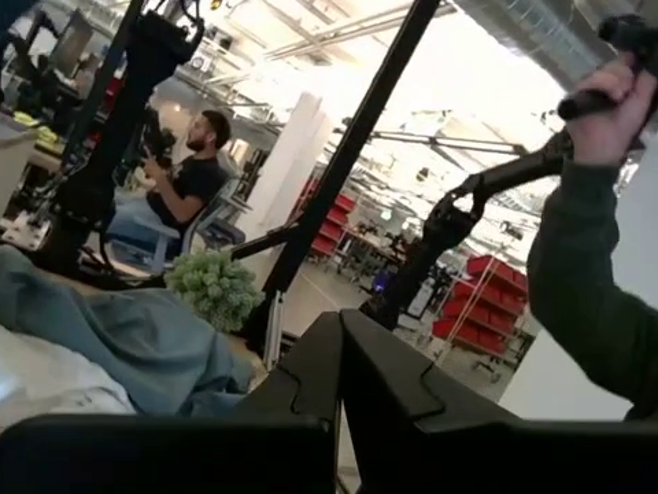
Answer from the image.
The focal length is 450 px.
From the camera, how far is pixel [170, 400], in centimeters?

approx. 35.4 cm

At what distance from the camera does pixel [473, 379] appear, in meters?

approx. 4.071 m

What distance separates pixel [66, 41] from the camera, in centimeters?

approx. 293.5 cm

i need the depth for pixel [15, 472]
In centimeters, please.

approx. 3.3 cm

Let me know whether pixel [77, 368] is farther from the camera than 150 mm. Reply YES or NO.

YES

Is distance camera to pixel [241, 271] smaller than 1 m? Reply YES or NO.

YES

